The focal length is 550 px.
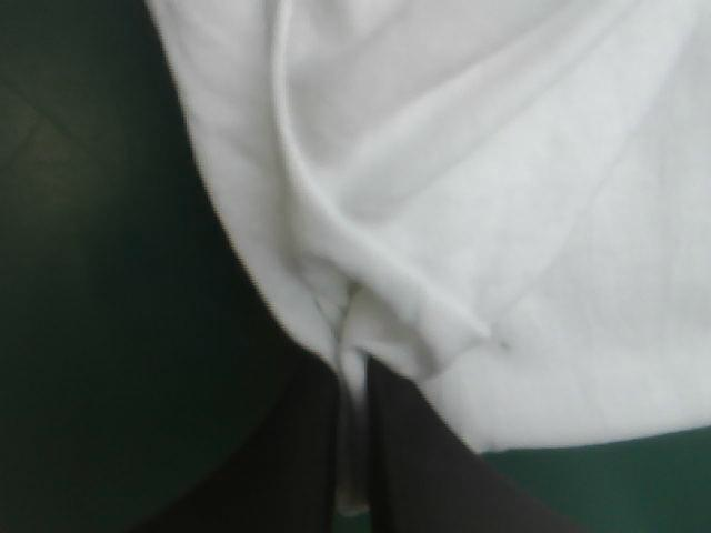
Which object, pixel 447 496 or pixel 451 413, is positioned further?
pixel 451 413

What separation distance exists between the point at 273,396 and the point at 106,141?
6.5cm

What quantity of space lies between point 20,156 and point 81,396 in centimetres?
5.5

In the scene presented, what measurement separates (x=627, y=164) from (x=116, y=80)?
0.096 m

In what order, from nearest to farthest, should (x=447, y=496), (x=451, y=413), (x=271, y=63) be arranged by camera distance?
(x=447, y=496) → (x=271, y=63) → (x=451, y=413)

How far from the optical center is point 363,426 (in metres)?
0.105

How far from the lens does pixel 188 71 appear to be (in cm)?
9.3

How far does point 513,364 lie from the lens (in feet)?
0.391

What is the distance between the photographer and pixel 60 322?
0.116m

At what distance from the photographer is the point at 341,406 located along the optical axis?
105mm

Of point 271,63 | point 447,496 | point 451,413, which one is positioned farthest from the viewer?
point 451,413

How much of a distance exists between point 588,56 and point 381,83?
0.119 ft

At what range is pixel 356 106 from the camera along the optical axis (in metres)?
0.095

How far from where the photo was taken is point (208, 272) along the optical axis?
0.112m

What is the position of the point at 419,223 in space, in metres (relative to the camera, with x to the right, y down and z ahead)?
(0.013, -0.003, 0.104)

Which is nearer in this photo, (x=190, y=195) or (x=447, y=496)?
(x=447, y=496)

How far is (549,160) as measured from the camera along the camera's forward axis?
0.103 metres

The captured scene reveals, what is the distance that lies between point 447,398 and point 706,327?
58 millimetres

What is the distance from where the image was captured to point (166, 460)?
13.4 cm

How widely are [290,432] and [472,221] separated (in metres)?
0.051

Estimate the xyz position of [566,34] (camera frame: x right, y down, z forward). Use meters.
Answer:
(0.036, -0.035, 0.094)

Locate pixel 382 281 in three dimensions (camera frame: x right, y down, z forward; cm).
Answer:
(0.6, 0.8, 10.4)

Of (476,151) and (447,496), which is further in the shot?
(476,151)
